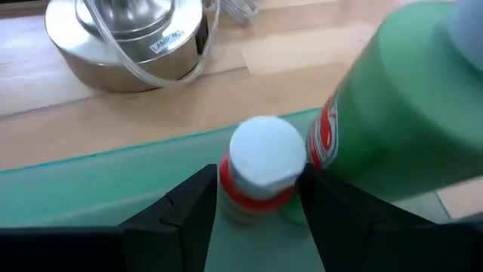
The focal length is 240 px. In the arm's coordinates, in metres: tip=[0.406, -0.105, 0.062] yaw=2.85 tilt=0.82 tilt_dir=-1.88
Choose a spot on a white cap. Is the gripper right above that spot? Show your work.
White cap: at (263, 163)
Where the gripper would land: (263, 175)
Gap right in the picture ≈ -0.003 m
Gap up in the picture ≈ -0.001 m
Picture right, in the arm's axes = (cos(yaw), sin(yaw)) = (cos(2.85), sin(2.85)) = (-0.958, 0.287)
Picture up, in the arm's axes = (-sin(yaw), cos(yaw)) = (-0.287, -0.958)
Move = gap right * picture right + gap up * picture up = -0.003 * (-0.958, 0.287) + (-0.001) * (-0.287, -0.958) = (0.003, 0.000) m
Goal = tip + move = (0.406, -0.105) + (0.003, 0.000) = (0.409, -0.105) m
Length of the move = sqrt(0.003^2 + 0.000^2) = 0.003 m
Lined up (within 0.02 m)? 0.003 < 0.02, so yes
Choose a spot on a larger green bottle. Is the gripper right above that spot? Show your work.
Larger green bottle: at (408, 106)
Where the gripper would land: (263, 175)
Gap right in the picture ≈ 0.028 m
Gap up in the picture ≈ 0.000 m
Picture right, in the arm's axes = (cos(yaw), sin(yaw)) = (cos(2.85), sin(2.85)) = (-0.958, 0.287)
Picture up, in the arm's axes = (-sin(yaw), cos(yaw)) = (-0.287, -0.958)
Move = gap right * picture right + gap up * picture up = 0.028 * (-0.958, 0.287) + 0.000 * (-0.287, -0.958) = (-0.027, 0.008) m
Goal = tip + move = (0.406, -0.105) + (-0.027, 0.008) = (0.379, -0.097) m
Length of the move = sqrt((-0.027)^2 + 0.008^2) = 0.028 m
Lined up (within 0.02 m)? 0.028 >= 0.02, so no
